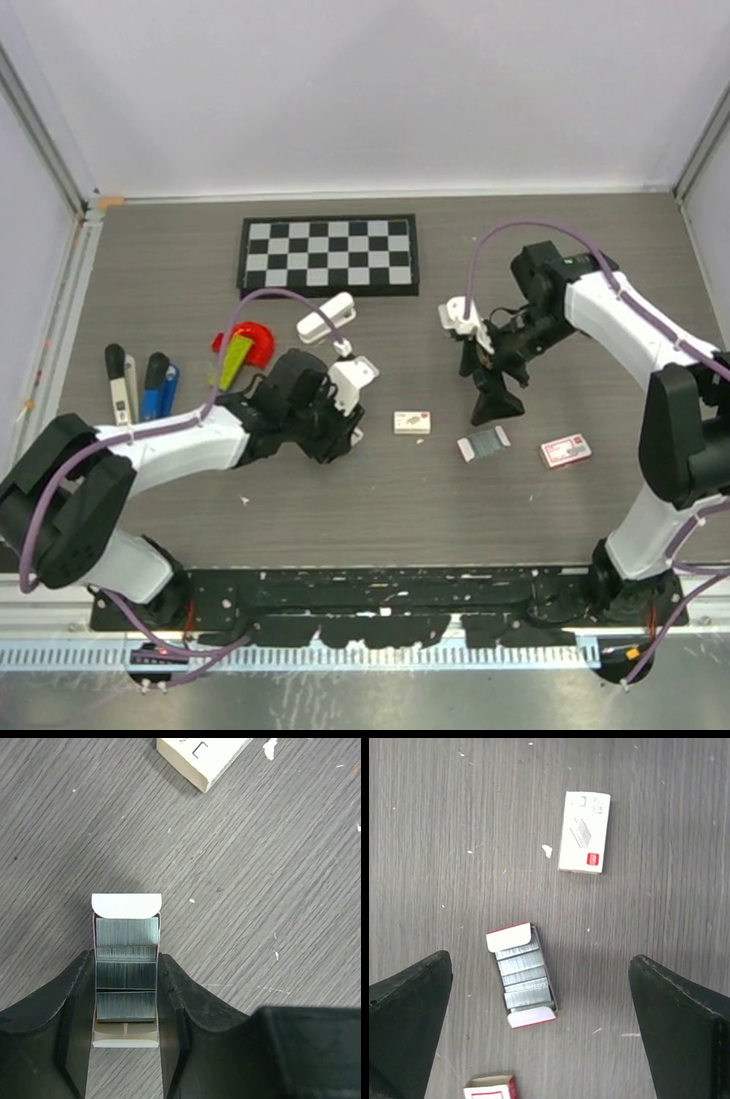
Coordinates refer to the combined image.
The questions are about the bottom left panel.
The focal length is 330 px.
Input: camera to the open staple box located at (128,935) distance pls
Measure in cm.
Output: 14 centimetres
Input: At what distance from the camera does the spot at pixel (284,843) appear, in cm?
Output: 18 centimetres
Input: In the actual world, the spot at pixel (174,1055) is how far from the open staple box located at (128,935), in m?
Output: 0.07 metres
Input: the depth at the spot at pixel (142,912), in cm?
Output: 13 centimetres
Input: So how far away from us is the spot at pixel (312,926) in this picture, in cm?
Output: 19 centimetres
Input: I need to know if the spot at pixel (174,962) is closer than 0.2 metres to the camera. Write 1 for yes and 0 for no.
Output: 1
